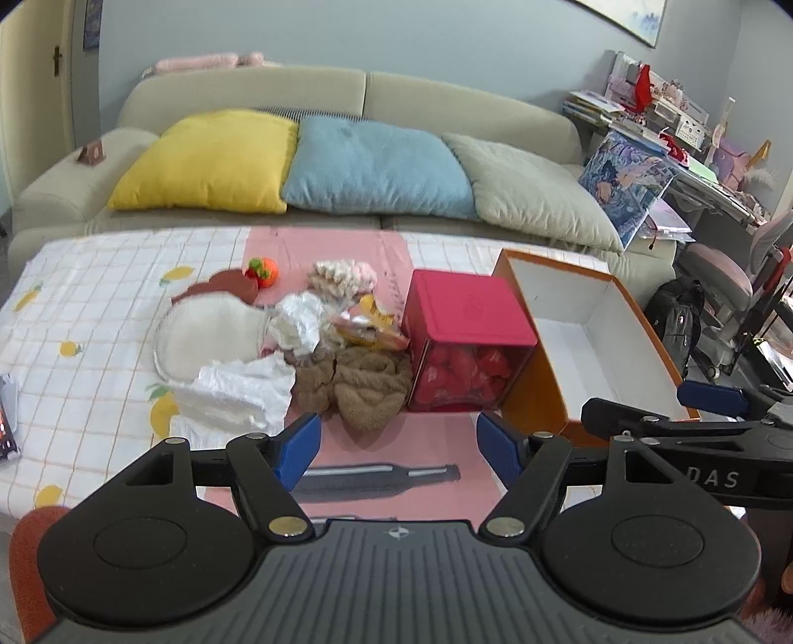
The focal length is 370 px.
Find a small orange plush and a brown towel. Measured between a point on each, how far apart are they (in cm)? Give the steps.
Small orange plush: at (265, 270), depth ≈ 49.8 cm
Brown towel: at (369, 384), depth ≈ 36.2 cm
Difference across the image ≈ 21.3 cm
Depth difference = 49.8 − 36.2 = 13.6 cm
Total distance = √(difference across the image² + depth difference²) = √(21.3² + 13.6²) = 25.3 cm
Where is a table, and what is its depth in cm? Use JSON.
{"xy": [89, 297], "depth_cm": 43.7}
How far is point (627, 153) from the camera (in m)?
0.889
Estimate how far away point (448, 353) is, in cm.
36.1
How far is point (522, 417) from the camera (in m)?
0.374
